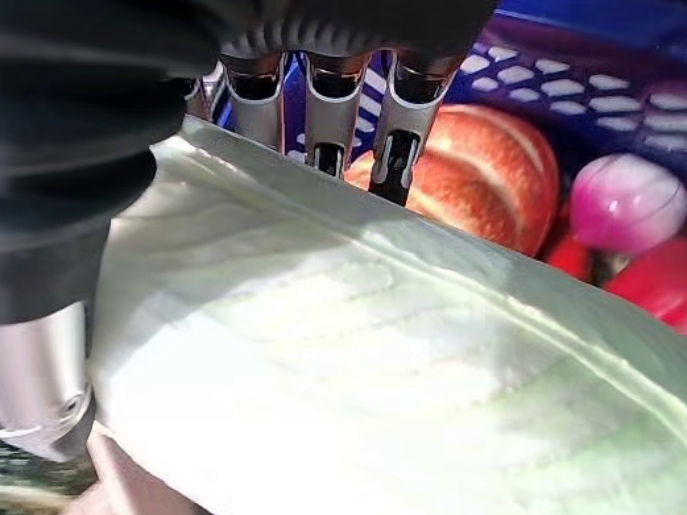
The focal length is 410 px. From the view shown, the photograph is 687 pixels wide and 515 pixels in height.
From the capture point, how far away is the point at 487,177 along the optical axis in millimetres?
294

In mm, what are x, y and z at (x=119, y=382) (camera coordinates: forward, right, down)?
(82, -47, 26)

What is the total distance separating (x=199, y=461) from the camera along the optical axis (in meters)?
0.08

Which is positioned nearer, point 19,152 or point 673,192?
point 19,152

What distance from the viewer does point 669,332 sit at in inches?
4.32

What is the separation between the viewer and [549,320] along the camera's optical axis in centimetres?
9.4

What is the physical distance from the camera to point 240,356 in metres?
0.08

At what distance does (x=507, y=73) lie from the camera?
276 mm

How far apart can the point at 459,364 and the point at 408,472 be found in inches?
0.92

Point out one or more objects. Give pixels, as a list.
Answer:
- purple onion (628, 202)

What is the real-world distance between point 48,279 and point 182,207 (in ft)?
0.13

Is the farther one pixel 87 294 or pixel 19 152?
pixel 87 294

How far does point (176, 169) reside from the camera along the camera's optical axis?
97mm

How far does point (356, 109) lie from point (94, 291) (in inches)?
4.18

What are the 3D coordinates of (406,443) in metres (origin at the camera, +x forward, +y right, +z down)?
(0.081, 0.012, 0.036)

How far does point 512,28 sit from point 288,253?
8.86 inches

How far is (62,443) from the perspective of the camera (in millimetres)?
77
